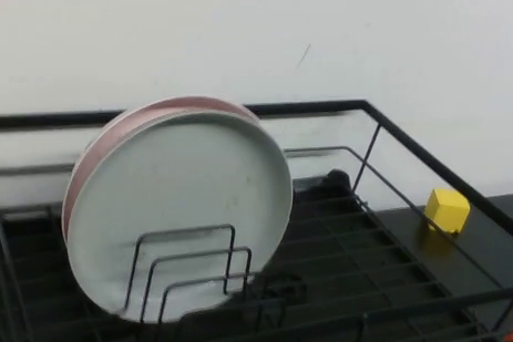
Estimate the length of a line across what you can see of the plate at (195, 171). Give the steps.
True size ≈ 21.2 cm
Opposite edges: (68, 249), (291, 179)
Size in pixels = √((291 - 68)² + (249 - 179)²) = 234 px
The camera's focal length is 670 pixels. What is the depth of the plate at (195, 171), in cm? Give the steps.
Distance = focal length × true size / size in pixels = 670 × 21.2 / 234 = 60.7 cm
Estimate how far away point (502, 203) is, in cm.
92.3
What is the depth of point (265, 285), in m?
0.694
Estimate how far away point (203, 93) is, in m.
0.704
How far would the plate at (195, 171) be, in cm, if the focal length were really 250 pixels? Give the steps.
Distance = focal length × true size / size in pixels = 250 × 21.2 / 234 = 22.6 cm
